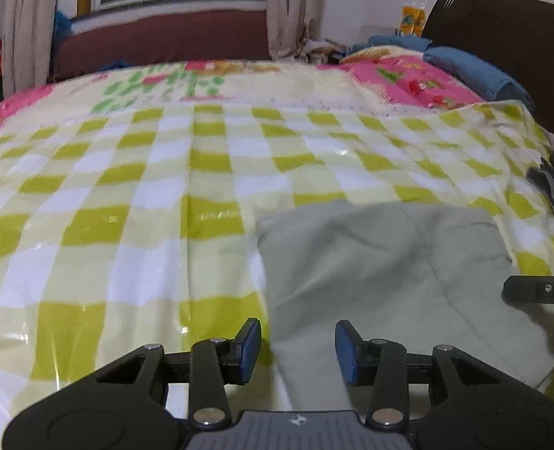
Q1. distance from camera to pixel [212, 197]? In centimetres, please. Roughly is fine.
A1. 27 centimetres.

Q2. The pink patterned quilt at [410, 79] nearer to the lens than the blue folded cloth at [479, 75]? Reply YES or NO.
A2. NO.

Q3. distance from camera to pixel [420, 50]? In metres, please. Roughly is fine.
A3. 0.93 metres.

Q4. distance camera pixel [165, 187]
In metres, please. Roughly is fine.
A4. 0.28 metres.

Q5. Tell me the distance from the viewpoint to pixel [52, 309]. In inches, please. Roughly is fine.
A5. 6 inches.

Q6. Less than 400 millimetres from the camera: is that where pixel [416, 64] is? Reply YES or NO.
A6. NO.

